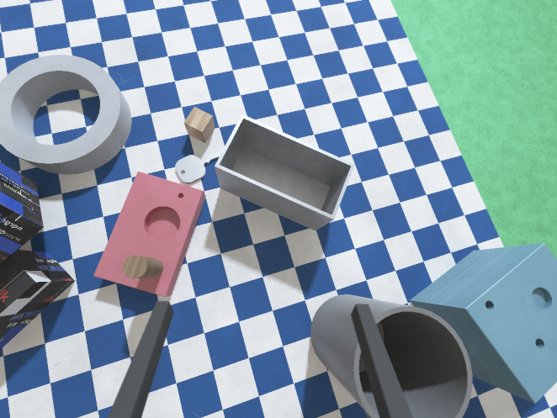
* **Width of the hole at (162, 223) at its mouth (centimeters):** 3.1
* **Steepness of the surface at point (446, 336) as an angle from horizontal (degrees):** 90
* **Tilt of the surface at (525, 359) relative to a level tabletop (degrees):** 0
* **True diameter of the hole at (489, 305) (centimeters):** 0.7
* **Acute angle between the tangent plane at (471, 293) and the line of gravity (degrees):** 0
